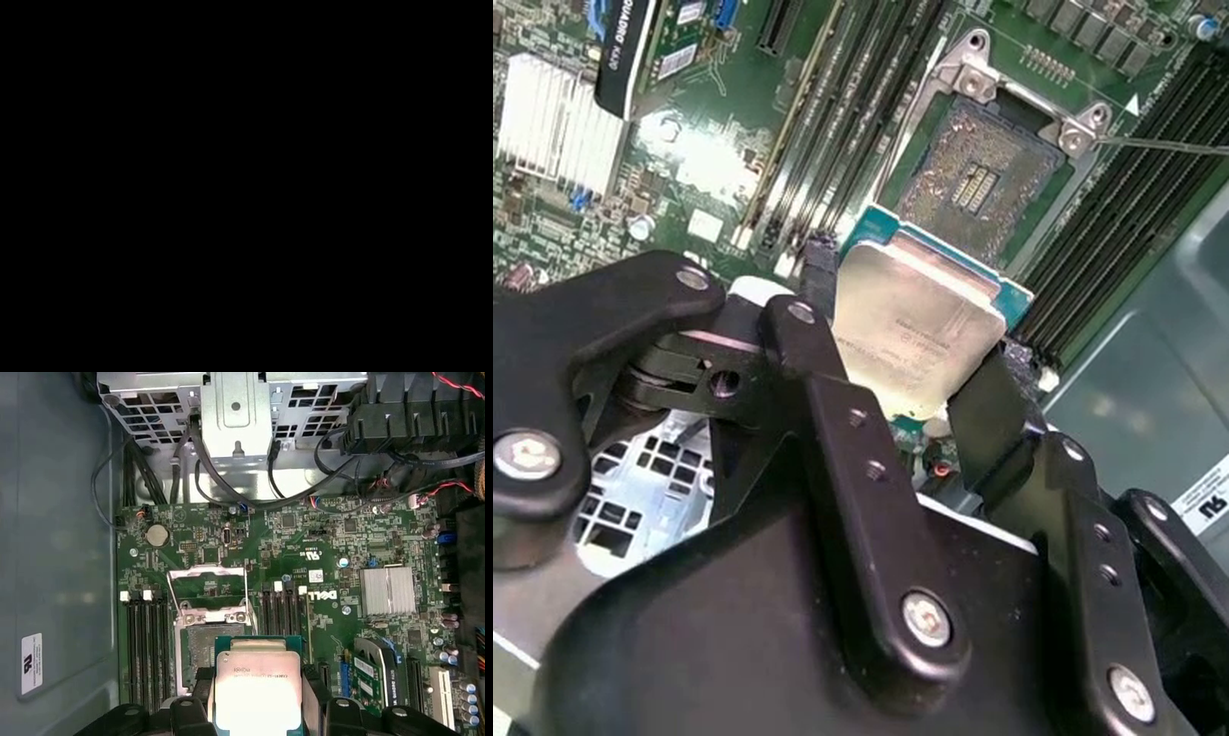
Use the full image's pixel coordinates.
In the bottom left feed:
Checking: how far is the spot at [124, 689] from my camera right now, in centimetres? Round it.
27 cm
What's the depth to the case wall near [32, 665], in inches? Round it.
7 in
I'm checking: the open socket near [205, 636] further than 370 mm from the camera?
Nope
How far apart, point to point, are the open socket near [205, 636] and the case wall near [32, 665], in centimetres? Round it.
14 cm
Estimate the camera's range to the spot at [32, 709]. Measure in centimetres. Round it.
17 cm
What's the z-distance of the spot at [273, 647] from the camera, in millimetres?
156 mm
